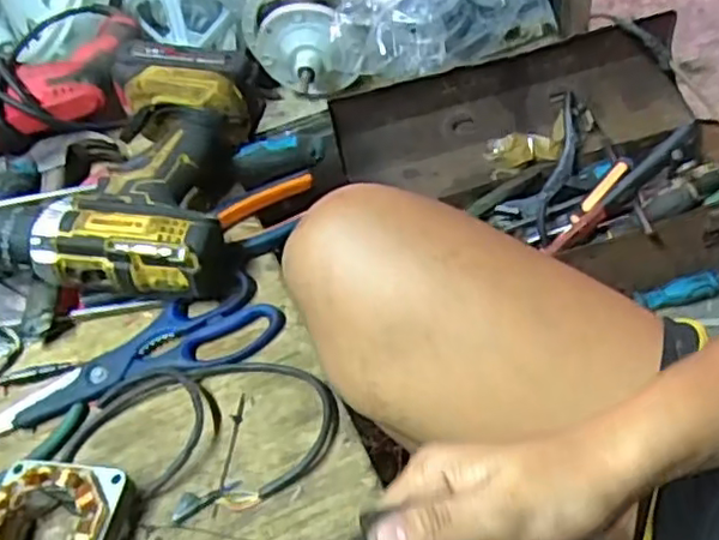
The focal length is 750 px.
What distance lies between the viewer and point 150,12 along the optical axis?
3.008 ft

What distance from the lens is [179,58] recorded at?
625 mm

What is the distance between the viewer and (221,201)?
632 millimetres

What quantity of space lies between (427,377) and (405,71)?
52.0cm

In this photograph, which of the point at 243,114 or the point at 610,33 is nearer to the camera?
the point at 243,114

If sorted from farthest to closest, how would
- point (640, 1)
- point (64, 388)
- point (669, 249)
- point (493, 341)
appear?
point (640, 1), point (669, 249), point (64, 388), point (493, 341)

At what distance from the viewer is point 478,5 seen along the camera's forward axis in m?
0.906

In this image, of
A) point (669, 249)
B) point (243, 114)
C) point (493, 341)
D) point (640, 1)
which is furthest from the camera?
point (640, 1)

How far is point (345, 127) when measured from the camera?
90.2 cm

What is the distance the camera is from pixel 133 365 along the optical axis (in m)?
0.536

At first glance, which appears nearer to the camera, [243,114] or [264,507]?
[264,507]

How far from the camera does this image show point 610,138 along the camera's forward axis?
3.088ft

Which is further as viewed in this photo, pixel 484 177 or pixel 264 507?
pixel 484 177

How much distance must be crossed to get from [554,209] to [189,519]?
58.4 cm

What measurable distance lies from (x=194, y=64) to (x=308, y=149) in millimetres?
115

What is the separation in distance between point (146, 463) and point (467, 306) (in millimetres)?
225

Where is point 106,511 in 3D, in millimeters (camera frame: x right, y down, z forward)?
(-138, 132, 450)

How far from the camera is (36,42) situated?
0.840m

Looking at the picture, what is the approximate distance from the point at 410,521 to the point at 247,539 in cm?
17.8

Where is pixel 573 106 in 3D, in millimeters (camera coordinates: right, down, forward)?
(283, -215, 948)

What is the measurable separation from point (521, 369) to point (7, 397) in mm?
345

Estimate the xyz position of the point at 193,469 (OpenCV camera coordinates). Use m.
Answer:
(-0.099, 0.121, 0.489)

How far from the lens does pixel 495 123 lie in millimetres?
947
